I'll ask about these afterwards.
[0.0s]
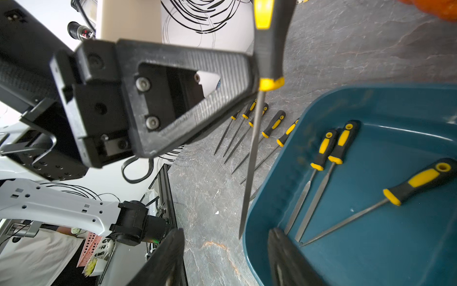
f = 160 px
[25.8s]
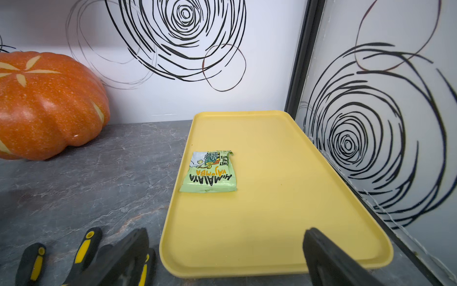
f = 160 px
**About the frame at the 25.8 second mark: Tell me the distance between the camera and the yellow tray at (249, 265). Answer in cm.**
18.1 cm

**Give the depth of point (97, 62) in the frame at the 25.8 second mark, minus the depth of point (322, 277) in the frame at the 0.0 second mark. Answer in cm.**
21.6 cm

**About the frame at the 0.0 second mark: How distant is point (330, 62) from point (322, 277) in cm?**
33.8 cm

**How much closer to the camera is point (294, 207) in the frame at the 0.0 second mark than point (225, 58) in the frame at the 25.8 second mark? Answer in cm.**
20.2 cm

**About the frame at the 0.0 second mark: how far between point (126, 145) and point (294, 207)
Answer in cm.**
23.8 cm

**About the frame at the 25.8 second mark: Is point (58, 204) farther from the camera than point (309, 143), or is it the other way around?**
point (309, 143)

